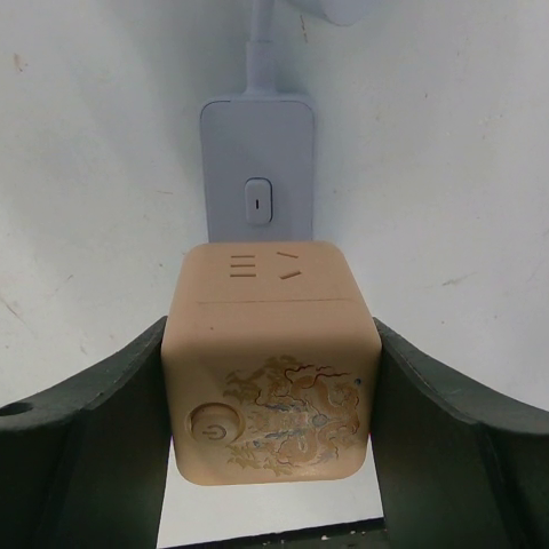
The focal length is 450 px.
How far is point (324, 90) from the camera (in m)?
0.18
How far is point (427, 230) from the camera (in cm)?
20.2
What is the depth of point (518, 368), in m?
0.23
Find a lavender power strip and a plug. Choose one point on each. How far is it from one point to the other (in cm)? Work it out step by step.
Lavender power strip: at (257, 160), depth ≈ 19.2 cm
Plug: at (271, 379), depth ≈ 11.2 cm
Difference across the image ≈ 7.6 cm
Depth difference = 19.2 - 11.2 = 8.0 cm
Straight-line distance = sqrt(difference across the image^2 + depth difference^2) = sqrt(7.6^2 + 8.0^2) = 11.0 cm
